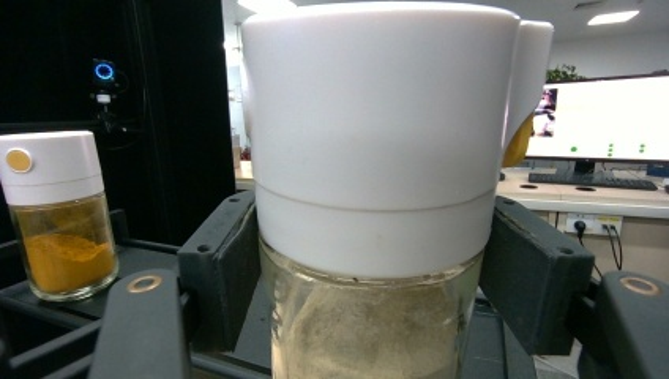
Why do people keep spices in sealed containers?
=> Sealed containers keep out moisture and air, so the spices stay dry and flavorful for longer.
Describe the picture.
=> A dark gripper is around a white-lidded glass jar of pale powder, with a jar of orange powder to the left and a desk with a monitor in the background.
What depth would a depth sensor at the camera report for the spot at 657,188?
=> 60.7 in.
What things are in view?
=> Two glass jars with white lids, dark gripper jaws, a camera with a blue ring, a monitor, a keyboard, a desk and power sockets are in view.
Find the depth of the spot at 115,120.
=> 47.6 in.
Along the viewing direction, how far away is the spot at 578,209?
=> 54.0 in.
Farther one, the pale jar at 371,237 or the spot at 122,84?
=> The spot at 122,84.
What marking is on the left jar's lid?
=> It has a round yellow-orange spot on its side.
